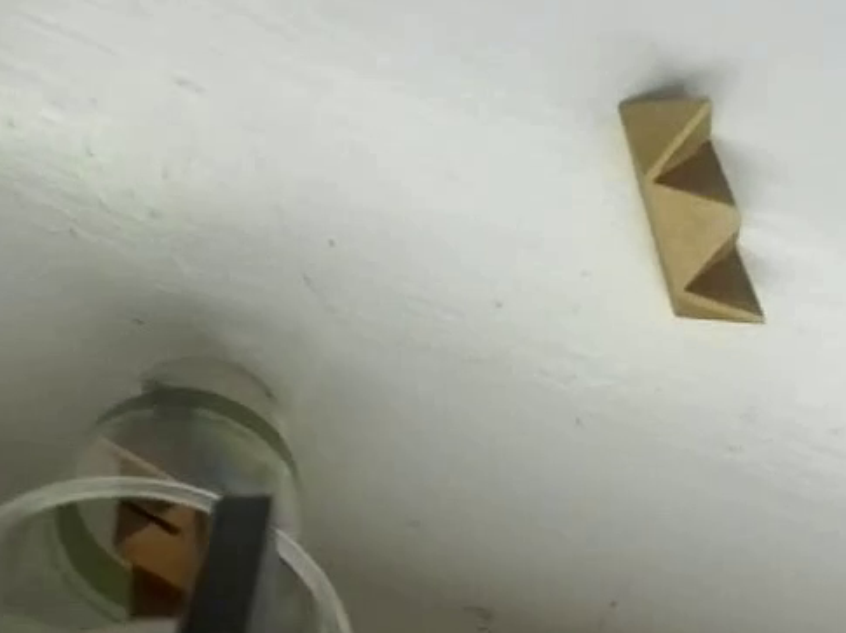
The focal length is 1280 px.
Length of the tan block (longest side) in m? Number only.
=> 0.065
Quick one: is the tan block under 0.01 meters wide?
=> No
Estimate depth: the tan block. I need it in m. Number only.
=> 0.331
